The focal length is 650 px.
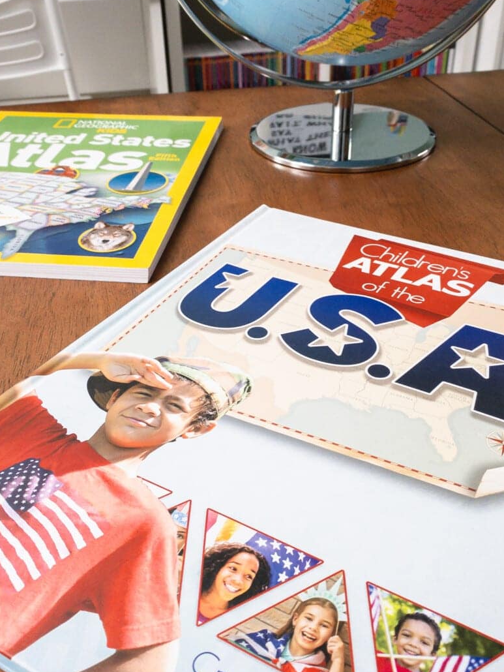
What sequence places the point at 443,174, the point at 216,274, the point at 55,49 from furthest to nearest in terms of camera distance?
the point at 55,49
the point at 443,174
the point at 216,274

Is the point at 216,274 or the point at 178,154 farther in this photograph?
the point at 178,154

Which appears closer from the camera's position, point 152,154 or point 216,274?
point 216,274

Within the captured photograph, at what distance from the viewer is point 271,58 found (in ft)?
7.77

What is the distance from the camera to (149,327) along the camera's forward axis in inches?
19.4

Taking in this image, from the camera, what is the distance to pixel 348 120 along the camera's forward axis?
0.79 m

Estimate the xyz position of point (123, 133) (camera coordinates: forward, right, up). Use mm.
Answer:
(834, -163, 256)

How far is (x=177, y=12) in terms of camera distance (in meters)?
2.34

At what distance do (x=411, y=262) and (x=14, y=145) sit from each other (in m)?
0.51

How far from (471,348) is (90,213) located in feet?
1.28

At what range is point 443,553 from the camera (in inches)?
12.6

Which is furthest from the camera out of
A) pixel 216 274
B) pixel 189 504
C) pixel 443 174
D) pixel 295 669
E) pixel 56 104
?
pixel 56 104

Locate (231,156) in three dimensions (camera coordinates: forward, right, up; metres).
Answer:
(0.81, -0.03, 0.22)

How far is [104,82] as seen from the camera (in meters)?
2.71

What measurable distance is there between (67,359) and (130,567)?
7.5 inches

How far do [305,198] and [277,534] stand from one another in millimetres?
455

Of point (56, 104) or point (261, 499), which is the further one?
point (56, 104)

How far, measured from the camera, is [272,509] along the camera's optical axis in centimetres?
34

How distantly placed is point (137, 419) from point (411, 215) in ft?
1.31

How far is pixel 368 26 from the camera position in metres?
0.63

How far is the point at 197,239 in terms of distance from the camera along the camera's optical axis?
2.08ft

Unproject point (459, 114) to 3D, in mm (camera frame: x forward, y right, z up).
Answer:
(917, 288, 306)

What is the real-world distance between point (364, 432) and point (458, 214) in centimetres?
37
